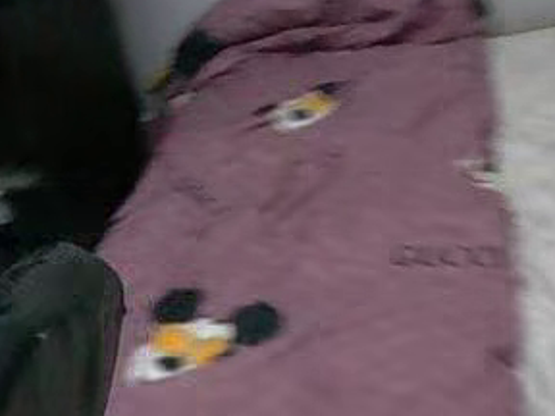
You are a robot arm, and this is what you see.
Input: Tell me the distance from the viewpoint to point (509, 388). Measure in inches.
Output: 21.1 inches
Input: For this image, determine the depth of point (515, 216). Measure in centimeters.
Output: 76.3 centimeters
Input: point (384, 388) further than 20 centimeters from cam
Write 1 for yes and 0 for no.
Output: 1
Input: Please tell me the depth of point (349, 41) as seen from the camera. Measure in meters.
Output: 1.198 meters
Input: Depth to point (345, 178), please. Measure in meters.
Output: 0.857 meters
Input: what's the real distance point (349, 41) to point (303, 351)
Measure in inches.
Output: 27.1 inches
